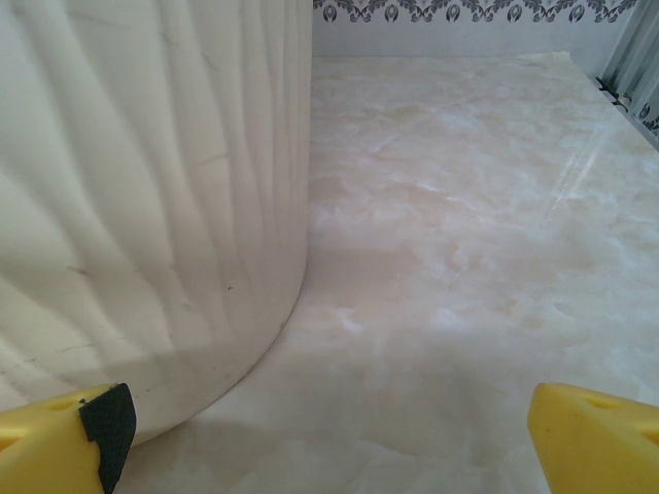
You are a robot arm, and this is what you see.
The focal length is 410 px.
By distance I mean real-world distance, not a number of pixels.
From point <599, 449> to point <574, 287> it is 0.170 m.
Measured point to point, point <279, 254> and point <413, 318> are 0.085 m apart.
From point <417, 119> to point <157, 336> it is 0.284 m.
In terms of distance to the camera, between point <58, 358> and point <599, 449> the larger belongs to point <58, 358>.
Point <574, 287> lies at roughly 0.218 m from the camera.
